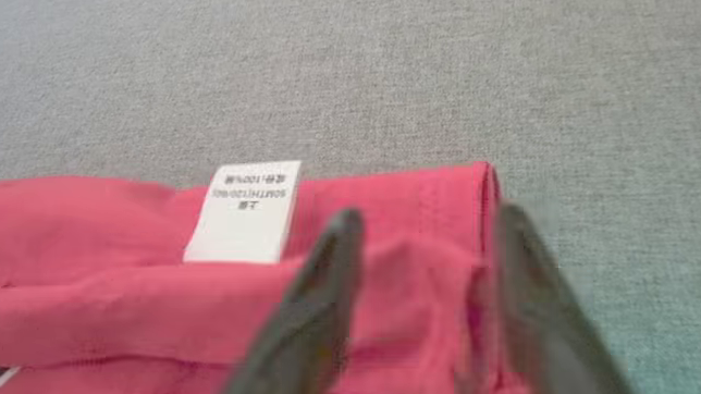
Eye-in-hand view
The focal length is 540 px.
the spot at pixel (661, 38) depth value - 17cm
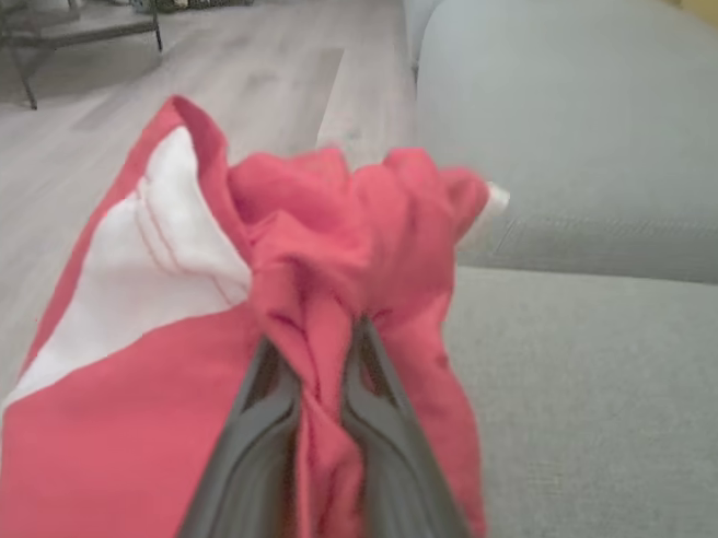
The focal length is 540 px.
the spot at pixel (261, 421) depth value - 7cm
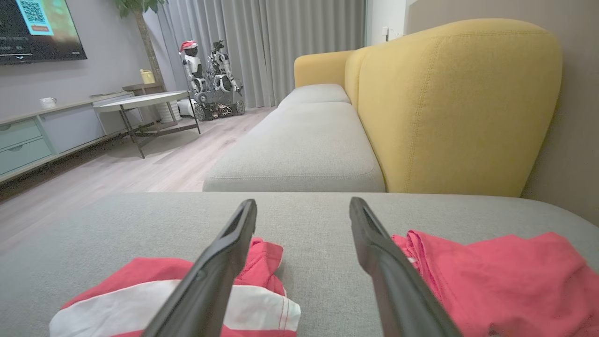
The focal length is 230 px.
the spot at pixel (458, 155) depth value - 51cm
